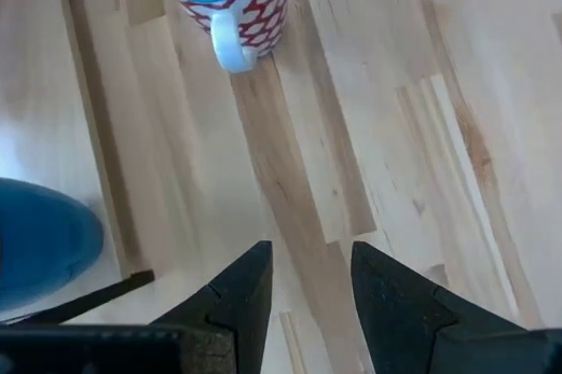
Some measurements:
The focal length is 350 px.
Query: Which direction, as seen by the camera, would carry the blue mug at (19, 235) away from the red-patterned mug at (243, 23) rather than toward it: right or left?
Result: Left
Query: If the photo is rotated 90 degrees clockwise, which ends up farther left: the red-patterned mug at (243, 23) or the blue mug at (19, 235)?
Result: The blue mug
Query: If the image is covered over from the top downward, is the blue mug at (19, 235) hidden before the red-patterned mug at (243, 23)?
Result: No
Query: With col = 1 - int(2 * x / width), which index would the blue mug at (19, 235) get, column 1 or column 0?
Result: Column 1
